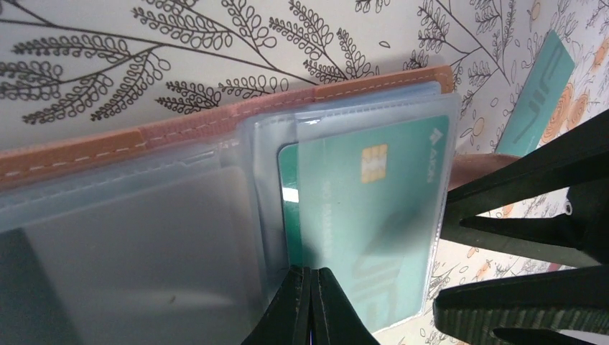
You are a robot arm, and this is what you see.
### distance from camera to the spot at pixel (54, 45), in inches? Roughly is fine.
2 inches.

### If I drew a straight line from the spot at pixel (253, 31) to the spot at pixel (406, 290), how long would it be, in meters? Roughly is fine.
0.11 meters.

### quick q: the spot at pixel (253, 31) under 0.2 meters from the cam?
Yes.

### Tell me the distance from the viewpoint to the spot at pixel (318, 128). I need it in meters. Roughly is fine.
0.08 meters.

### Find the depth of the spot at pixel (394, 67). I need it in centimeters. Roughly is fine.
10 centimeters.

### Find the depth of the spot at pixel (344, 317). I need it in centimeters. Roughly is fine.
6 centimeters.

